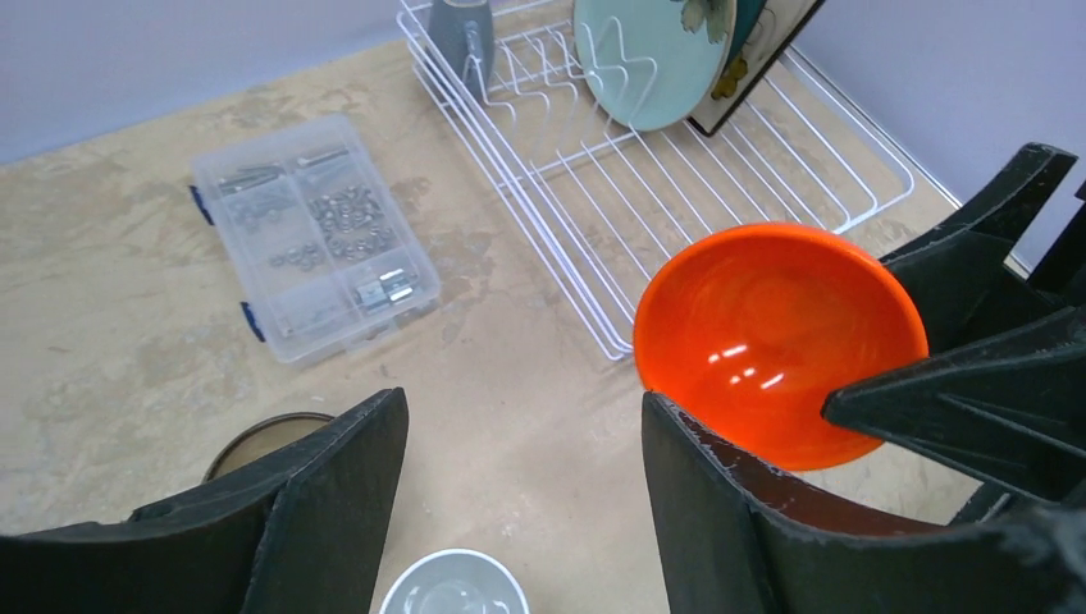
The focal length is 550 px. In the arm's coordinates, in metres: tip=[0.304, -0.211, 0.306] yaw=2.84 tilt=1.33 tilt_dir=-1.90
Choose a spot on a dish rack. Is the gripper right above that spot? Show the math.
Dish rack: at (616, 192)
Going straight down, the gripper lands at: (481, 526)
Error right in the image ≈ 0.116 m
Error up in the image ≈ 0.319 m
Image right, in the arm's axes = (cos(yaw), sin(yaw)) = (cos(2.84), sin(2.84)) = (-0.955, 0.297)
Image up, in the arm's axes = (-sin(yaw), cos(yaw)) = (-0.297, -0.955)
Move = error right × image right + error up × image up = 0.116 × (-0.955, 0.297) + 0.319 × (-0.297, -0.955) = (-0.206, -0.270) m
Target = tip + move = (0.304, -0.211) + (-0.206, -0.270) = (0.098, -0.481) m
Distance to move = √((-0.206)² + (-0.270)²) = 0.340 m
Lined up (within 0.02 m)? 0.340 ≥ 0.02, so no
